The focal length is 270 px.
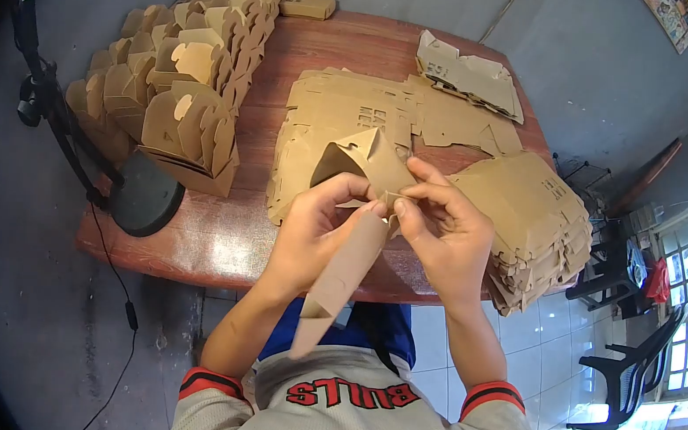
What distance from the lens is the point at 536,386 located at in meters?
0.911

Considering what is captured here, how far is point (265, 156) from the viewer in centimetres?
44.2

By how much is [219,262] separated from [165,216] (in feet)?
0.395

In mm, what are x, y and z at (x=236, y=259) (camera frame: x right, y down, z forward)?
(-161, 66, 377)

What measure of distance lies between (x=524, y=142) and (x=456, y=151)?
0.719 feet

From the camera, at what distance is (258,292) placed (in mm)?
232

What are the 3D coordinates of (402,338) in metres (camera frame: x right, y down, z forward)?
(0.119, 0.265, 0.523)

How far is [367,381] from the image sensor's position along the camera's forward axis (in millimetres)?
340

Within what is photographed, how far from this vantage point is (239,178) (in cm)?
42.4

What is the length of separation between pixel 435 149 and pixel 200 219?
1.438 feet

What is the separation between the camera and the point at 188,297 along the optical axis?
88.1 centimetres

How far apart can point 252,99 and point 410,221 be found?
0.439 meters

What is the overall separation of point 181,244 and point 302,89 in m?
0.356

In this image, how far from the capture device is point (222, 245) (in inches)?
15.00

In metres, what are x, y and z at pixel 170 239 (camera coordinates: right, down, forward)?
(-0.282, 0.040, 0.370)

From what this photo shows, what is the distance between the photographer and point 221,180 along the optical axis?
0.363 m

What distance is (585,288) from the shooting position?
110.1 cm

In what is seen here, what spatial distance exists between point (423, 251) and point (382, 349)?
0.336 m
